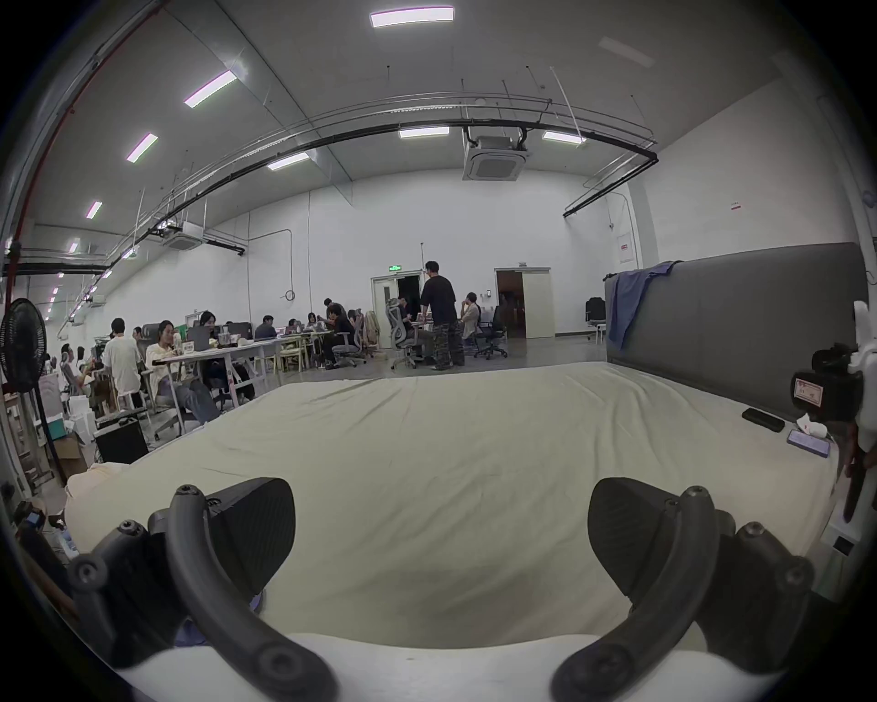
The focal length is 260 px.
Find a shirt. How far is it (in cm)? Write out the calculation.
Pixel: (436, 293)
Edge pixels: (436, 275), (439, 323)
Size in the image = √((439 − 436)² + (323 − 275)²) = 48 px
Real size ≈ 75.0 cm
Depth = focal length × real size ÷ size in the image = 260 × 75.0 ÷ 48 = 406.2 cm
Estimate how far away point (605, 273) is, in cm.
703.3
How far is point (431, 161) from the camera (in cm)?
616.8
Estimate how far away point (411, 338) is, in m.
4.135
